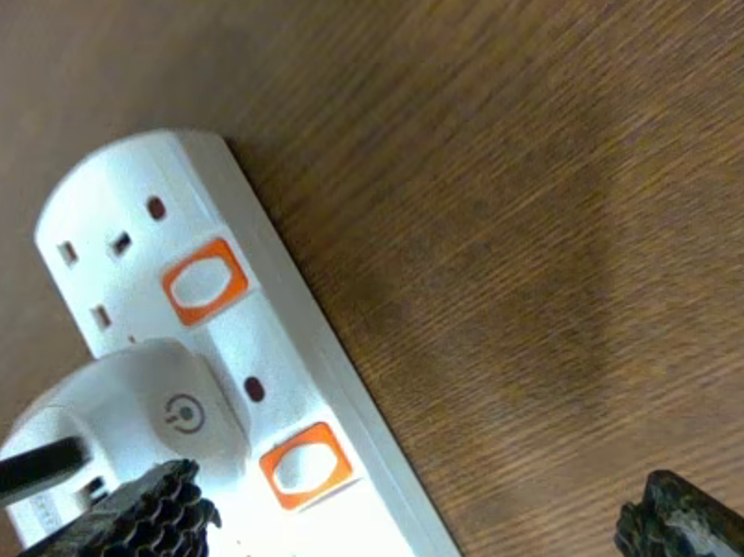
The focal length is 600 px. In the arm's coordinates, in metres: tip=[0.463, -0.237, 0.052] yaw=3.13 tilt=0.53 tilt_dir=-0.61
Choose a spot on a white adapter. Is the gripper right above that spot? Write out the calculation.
White adapter: at (221, 385)
Going straight down, the gripper lands at: (530, 389)
Offset right in the picture ≈ -0.073 m
Offset up in the picture ≈ -0.002 m
Picture right, in the arm's axes = (cos(yaw), sin(yaw)) = (cos(3.13), sin(3.13)) = (-1.000, 0.012)
Picture up, in the arm's axes = (-sin(yaw), cos(yaw)) = (-0.012, -1.000)
Move = offset right × picture right + offset up × picture up = -0.073 × (-1.000, 0.012) + (-0.002) × (-0.012, -1.000) = (0.073, 0.001) m
Goal = tip + move = (0.463, -0.237) + (0.073, 0.001) = (0.536, -0.236) m
Distance to move = √(0.073² + 0.001²) = 0.073 m
Lined up (within 0.02 m)? 0.073 ≥ 0.02, so no
